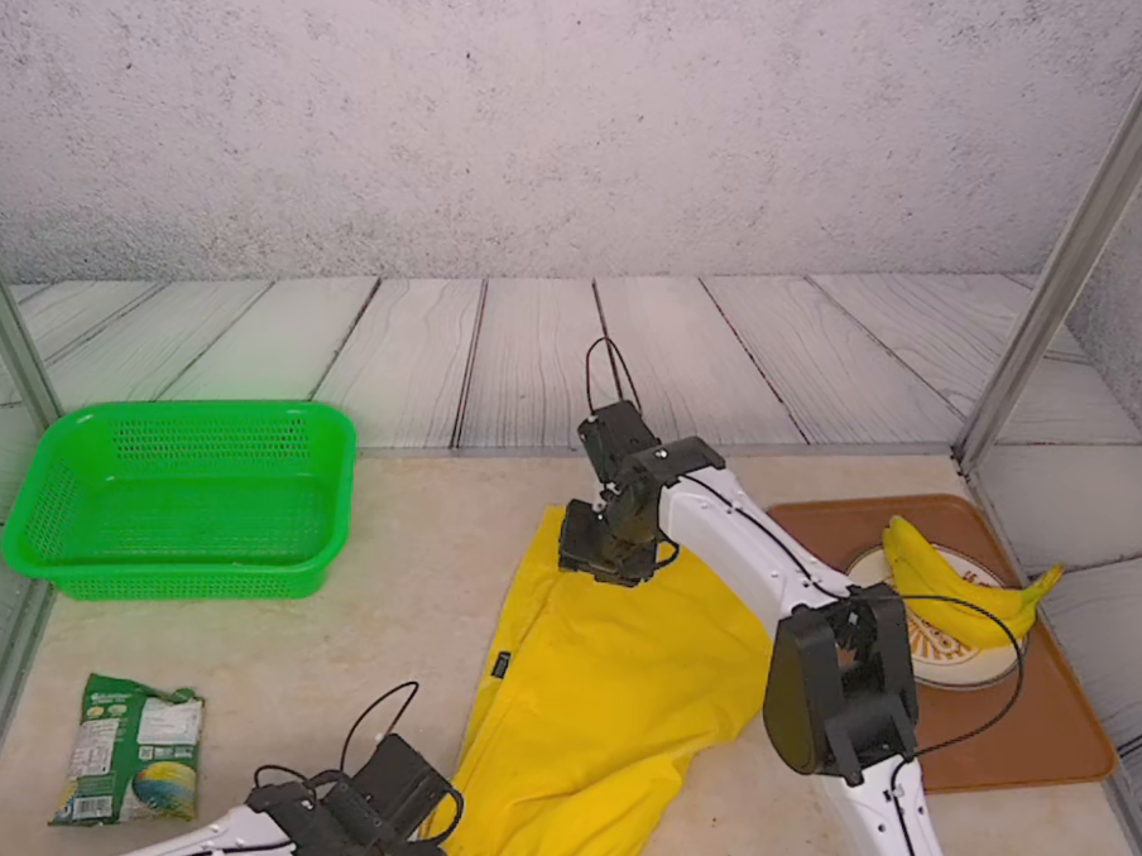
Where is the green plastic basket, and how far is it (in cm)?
(111, 500), 118.0 cm
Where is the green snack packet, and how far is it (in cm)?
(138, 751), 93.7 cm
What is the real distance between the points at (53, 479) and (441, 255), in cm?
52.3
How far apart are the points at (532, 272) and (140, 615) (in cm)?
58.9
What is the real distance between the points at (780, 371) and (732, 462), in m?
0.127
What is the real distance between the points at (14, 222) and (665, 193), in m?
0.693
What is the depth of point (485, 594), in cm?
108.5
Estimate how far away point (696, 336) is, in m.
1.137
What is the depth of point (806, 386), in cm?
120.1
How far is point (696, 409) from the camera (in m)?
1.225
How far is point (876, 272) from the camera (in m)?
1.079
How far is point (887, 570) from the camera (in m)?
1.073
